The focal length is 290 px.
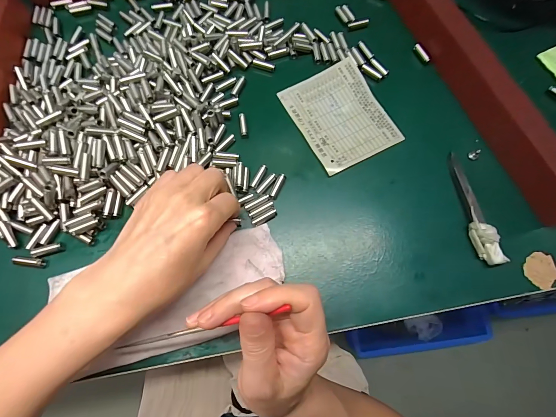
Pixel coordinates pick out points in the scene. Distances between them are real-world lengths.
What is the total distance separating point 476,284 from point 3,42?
517mm

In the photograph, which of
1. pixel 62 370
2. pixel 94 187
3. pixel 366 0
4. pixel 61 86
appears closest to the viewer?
pixel 62 370

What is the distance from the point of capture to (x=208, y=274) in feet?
0.810

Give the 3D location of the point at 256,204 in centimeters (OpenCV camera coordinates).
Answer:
(-2.0, -0.4, 26.8)

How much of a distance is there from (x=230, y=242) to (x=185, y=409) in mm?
262

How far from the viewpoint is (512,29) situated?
341 mm

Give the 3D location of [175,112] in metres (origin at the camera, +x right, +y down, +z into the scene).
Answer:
(-0.097, -0.090, 0.274)

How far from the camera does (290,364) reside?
0.568 feet

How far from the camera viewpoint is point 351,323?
242 millimetres

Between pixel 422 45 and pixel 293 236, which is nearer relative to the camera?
pixel 293 236

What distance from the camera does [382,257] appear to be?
25.9cm

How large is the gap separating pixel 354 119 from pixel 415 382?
0.779 m

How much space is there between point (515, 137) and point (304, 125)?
0.623ft

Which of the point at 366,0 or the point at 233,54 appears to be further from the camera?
the point at 366,0

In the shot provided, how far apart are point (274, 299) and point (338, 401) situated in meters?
0.143

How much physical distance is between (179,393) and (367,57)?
1.525 feet

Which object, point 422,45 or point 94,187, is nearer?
point 94,187

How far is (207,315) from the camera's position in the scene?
6.75 inches

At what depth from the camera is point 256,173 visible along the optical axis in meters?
0.278

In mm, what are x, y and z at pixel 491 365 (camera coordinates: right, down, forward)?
(461, 340, 636)

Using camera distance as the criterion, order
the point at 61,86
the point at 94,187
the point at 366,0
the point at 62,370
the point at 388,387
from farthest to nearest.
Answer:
the point at 388,387 > the point at 366,0 > the point at 61,86 > the point at 94,187 > the point at 62,370

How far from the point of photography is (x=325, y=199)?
0.277 m

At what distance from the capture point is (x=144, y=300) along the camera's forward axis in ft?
0.595
